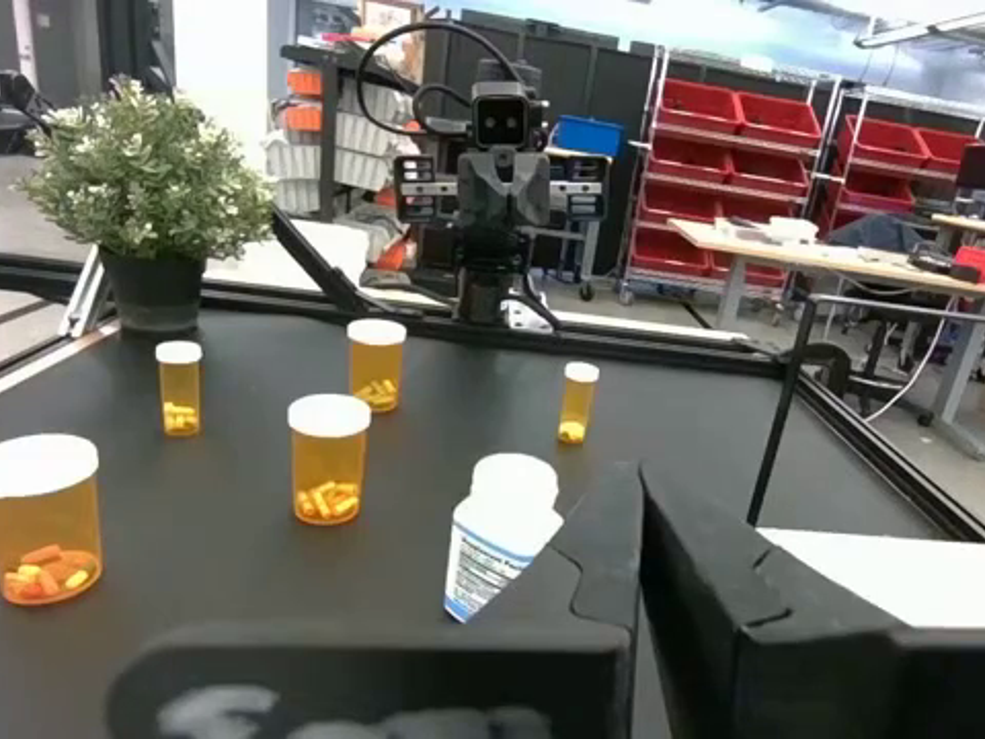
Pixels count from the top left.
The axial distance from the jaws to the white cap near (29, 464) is 161 millimeters.
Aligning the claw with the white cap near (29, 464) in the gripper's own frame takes 248 millimeters left and 84 millimeters down.
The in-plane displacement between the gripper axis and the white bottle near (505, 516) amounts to 40 millimeters left and 113 millimeters down.
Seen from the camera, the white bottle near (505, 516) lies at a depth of 305 millimeters.
